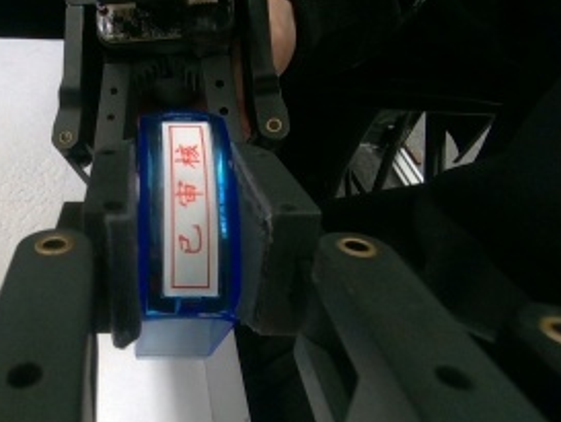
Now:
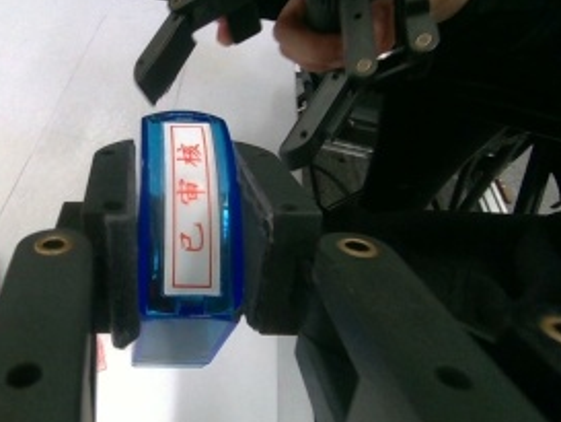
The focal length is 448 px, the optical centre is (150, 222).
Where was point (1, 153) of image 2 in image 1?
out of view
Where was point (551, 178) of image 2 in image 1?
[448, 135]
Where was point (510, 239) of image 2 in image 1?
[410, 213]
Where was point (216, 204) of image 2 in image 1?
moved
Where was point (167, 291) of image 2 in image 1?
moved
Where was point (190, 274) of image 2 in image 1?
moved
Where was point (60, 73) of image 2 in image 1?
out of view
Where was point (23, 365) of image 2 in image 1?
on the gripper
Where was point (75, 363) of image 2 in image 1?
on the gripper
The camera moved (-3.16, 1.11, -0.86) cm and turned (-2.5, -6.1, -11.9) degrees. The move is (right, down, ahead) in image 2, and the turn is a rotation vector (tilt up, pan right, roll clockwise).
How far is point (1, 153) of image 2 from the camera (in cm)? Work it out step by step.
Same point in image 1: out of view, so can't triangulate
Depth by eye ~ 31.6 cm
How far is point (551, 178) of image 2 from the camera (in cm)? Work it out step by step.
Same point in image 1: (448, 135)
Lens distortion: small
Corrected for the turn = (448, 135) rotated by (2.5, 6.1, 11.9) degrees = (540, 181)
Parallax in x = 540 - 551 = -11 px
Pixels from centre = 540 - 150 = 390 px
Depth = (focal length * move right - pixels from centre * move ahead) / parallax = (448 * (-3.16) - 390 * (-0.86)) / (-11) = (-1415.68 - (-335.4)) / (-11) = -1080.28 / (-11) = 98.2 cm
